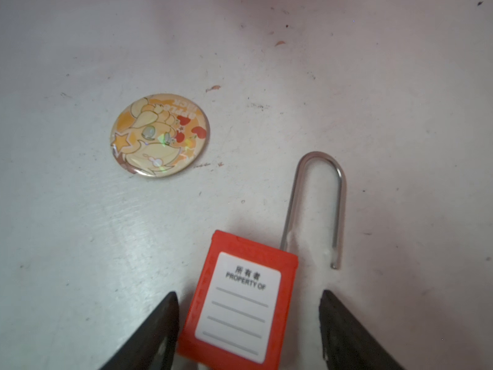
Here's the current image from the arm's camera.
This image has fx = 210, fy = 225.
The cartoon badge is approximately 6 centimeters in width.
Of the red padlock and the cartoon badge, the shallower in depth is the red padlock.
